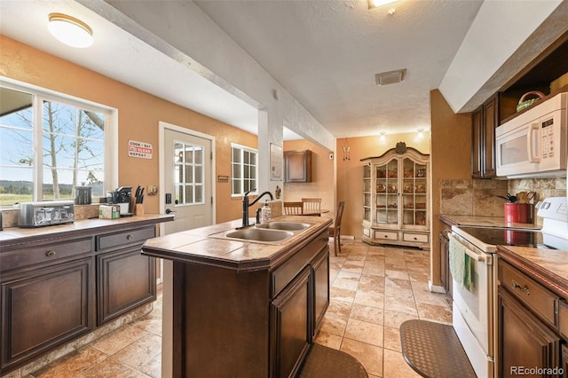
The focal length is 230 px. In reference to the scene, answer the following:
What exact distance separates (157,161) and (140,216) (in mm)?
824

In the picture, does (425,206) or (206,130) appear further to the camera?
(425,206)

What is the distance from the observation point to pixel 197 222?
11.8ft

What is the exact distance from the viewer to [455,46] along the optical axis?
195 cm

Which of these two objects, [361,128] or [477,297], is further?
[361,128]

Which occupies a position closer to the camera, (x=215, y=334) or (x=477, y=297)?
(x=215, y=334)

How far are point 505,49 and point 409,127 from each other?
328 cm

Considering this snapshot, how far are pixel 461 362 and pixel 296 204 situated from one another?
10.5ft

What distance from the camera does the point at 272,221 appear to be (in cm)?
212

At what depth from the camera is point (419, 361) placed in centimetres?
167

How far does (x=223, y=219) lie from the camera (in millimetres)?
4090

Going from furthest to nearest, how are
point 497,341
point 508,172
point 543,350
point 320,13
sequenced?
point 508,172 > point 320,13 > point 497,341 > point 543,350

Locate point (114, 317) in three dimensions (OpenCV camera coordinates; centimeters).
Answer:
(-146, 111, 201)

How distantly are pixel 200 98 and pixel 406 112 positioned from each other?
10.2 ft

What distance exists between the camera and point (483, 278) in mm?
1456

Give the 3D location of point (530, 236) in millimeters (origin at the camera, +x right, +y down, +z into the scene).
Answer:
(1710, 330, 1612)

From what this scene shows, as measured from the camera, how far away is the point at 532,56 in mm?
1502

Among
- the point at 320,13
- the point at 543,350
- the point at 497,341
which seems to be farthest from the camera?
the point at 320,13

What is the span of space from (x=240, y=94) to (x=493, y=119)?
239 centimetres

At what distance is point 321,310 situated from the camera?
2.04 m

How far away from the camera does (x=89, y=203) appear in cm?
227

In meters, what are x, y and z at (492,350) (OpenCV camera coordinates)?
(1.24, 0.96, 1.38)

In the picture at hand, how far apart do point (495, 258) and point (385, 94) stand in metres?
2.28
